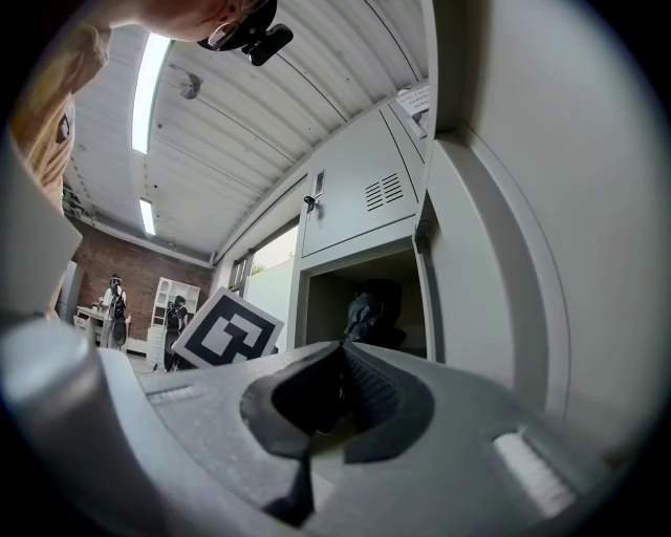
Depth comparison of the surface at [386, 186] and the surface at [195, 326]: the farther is the surface at [386, 186].
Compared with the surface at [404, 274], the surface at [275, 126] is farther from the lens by 747 millimeters.
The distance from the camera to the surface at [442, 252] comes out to 145 millimeters.
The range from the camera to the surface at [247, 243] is 2795 millimeters.
